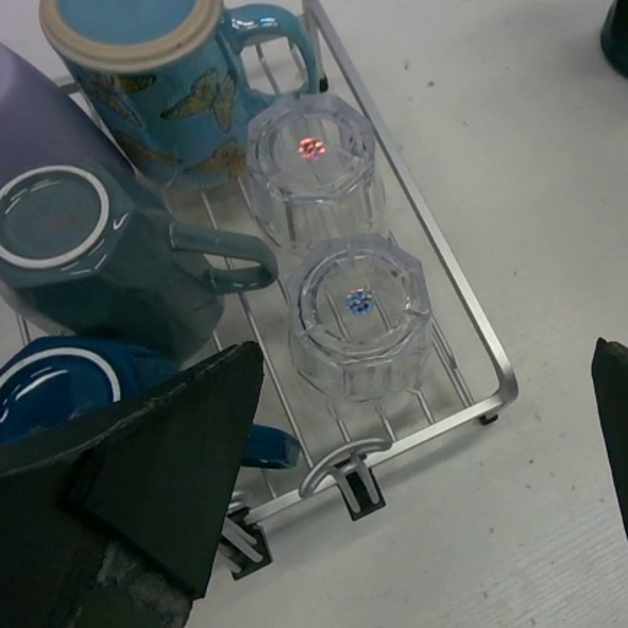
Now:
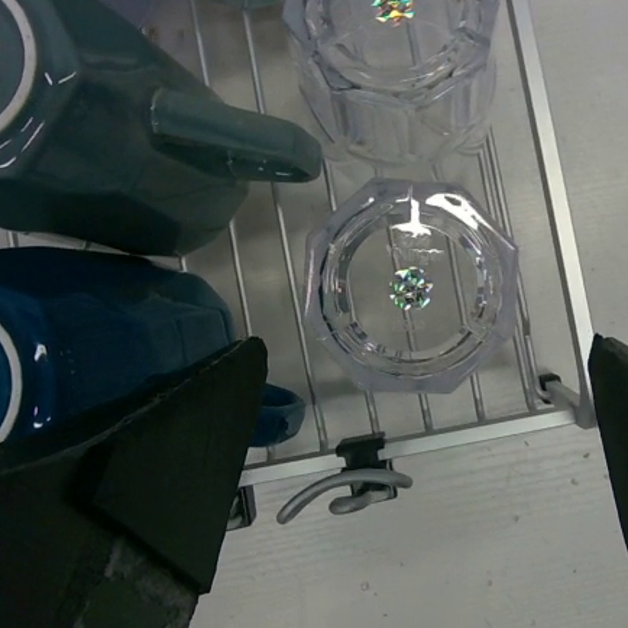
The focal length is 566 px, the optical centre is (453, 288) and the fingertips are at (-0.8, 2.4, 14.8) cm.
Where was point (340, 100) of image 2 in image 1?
[288, 206]
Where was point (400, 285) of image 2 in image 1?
[352, 300]
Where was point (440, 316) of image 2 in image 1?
[384, 315]
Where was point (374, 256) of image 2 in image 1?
[330, 289]
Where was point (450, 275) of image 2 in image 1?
[385, 289]
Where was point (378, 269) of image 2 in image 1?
[335, 297]
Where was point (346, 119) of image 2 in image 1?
[291, 222]
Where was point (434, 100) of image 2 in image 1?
[347, 194]
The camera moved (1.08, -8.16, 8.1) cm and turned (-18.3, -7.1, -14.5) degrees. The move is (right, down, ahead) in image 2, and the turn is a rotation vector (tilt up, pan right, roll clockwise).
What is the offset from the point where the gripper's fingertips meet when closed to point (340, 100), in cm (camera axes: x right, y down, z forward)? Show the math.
In image 1: (288, 206)
Lens distortion: small
Corrected for the turn = (288, 206) rotated by (18.3, 7.1, 14.5) degrees = (399, -23)
Disparity in y = -23 − 100 = -123 px
Pixels from centre = -23 − 288 = -311 px
Depth = (focal length × move down − pixels from centre × move ahead) / disparity = (566 × (-8.16) − (-311) × 8.1) / (-123) = (-4618.56 − (-2519.1)) / (-123) = -2099.46 / (-123) = 17.1 cm
Right of the camera = (x − centre x) × depth / focal length = (340 − 453) × 17.1 / 566 = -3.4 cm
Down from the camera = (y − centre y) × depth / focal length = (100 − 288) × 17.1 / 566 = -5.7 cm
From the fingertips = (right, down, depth) − fingertips = (-3.4, -5.7, 17.1) − (-0.8, 2.4, 14.8) = (-2.6, -8.1, 2.3) cm
If I closed now, would that point be between the fingertips? no
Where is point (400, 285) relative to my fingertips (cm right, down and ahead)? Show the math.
In image 1: (352, 300)
Lens distortion: small
Corrected for the turn = (352, 300) rotated by (18.3, 7.1, 14.5) degrees = (443, 99)
Disparity in y = 99 − 285 = -186 px
Pixels from centre = 99 − 288 = -189 px
Depth = (focal length × move down − pixels from centre × move ahead) / disparity = (566 × (-8.16) − (-189) × 8.1) / (-186) = (-4618.56 − (-1530.9)) / (-186) = -3087.66 / (-186) = 16.6 cm
Right of the camera = (x − centre x) × depth / focal length = (400 − 453) × 16.6 / 566 = -1.6 cm
Down from the camera = (y − centre y) × depth / focal length = (285 − 288) × 16.6 / 566 = -0.1 cm
From the fingertips = (right, down, depth) − fingertips = (-1.6, -0.1, 16.6) − (-0.8, 2.4, 14.8) = (-0.8, -2.5, 1.8) cm
If I closed now, would that point be between the fingertips? no
